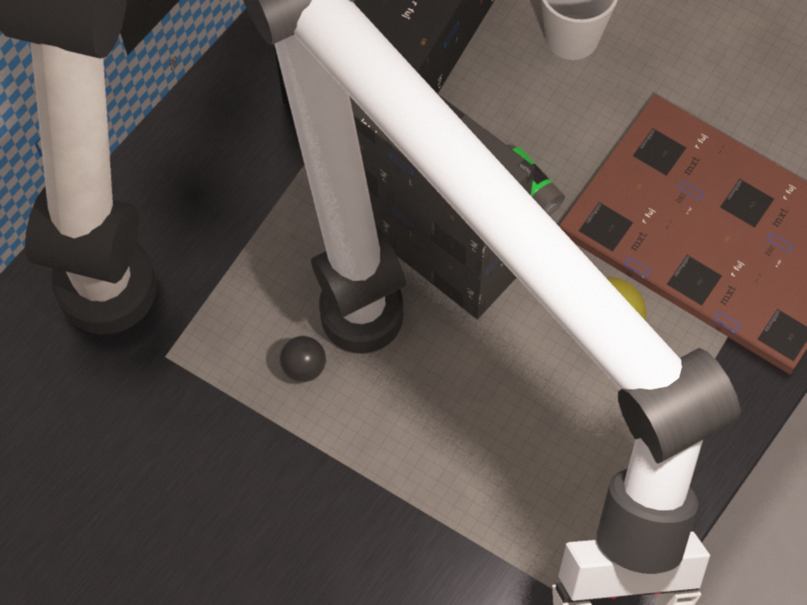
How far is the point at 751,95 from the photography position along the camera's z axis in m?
1.520

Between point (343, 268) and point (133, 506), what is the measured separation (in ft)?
0.900

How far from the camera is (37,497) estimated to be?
4.520 ft

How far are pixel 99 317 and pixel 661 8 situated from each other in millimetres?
604

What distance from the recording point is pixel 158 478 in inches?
54.45

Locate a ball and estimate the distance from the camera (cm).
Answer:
(303,359), 138.2 cm

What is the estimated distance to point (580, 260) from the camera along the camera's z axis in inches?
41.68

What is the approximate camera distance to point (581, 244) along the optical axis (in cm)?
145.6

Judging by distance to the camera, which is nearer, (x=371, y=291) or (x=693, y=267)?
(x=371, y=291)

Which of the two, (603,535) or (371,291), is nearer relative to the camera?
(603,535)

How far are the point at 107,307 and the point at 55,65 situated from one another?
285mm

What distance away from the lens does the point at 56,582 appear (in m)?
1.349

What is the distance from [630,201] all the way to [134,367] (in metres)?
0.463

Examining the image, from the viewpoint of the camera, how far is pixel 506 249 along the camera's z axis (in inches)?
41.58

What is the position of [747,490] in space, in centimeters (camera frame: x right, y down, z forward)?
(43.9, 24.0, 209.2)

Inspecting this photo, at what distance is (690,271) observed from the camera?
4.707 ft

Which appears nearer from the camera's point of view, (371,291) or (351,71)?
(351,71)

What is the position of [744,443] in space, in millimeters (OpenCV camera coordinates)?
(289, 119, 1389)
